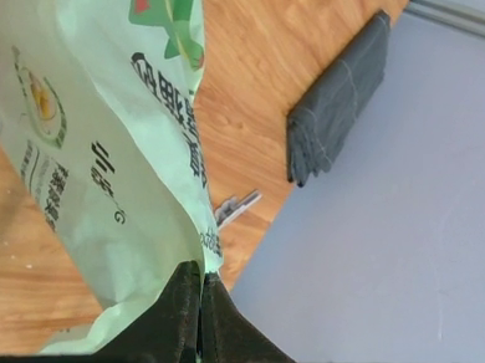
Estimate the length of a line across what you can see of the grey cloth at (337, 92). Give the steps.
Physical size ≈ 29.1 cm
Endpoints: (288, 177), (384, 13)
Size in pixels = √((384 − 288)² + (177 − 13)²) = 190 px
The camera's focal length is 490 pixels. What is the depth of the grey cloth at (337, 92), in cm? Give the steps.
Distance = focal length × physical size / size in pixels = 490 × 29.1 / 190 = 75.0 cm
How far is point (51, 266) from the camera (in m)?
0.509
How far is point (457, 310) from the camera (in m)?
0.765
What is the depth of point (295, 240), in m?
0.905
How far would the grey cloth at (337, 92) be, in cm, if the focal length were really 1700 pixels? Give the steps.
Distance = focal length × physical size / size in pixels = 1700 × 29.1 / 190 = 260.4 cm
